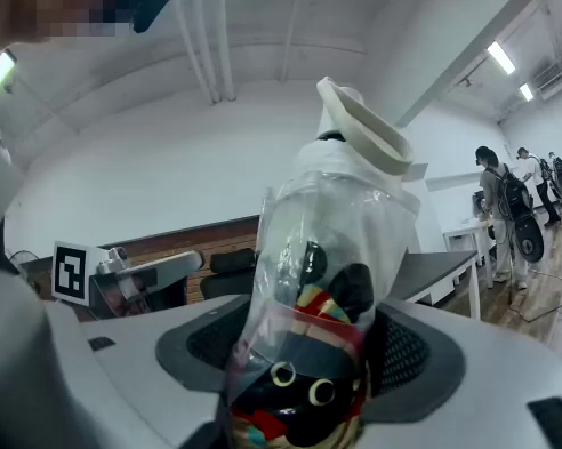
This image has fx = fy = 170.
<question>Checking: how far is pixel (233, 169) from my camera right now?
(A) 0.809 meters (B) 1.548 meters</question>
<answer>(B) 1.548 meters</answer>
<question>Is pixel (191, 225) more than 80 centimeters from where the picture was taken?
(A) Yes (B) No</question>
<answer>(A) Yes</answer>
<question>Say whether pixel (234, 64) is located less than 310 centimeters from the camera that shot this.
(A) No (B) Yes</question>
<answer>(B) Yes</answer>
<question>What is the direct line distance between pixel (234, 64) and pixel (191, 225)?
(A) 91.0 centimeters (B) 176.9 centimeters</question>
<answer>(B) 176.9 centimeters</answer>
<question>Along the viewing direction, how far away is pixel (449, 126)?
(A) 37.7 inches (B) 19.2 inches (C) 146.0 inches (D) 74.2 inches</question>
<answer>(D) 74.2 inches</answer>
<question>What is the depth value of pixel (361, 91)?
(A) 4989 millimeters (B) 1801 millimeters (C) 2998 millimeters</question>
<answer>(B) 1801 millimeters</answer>
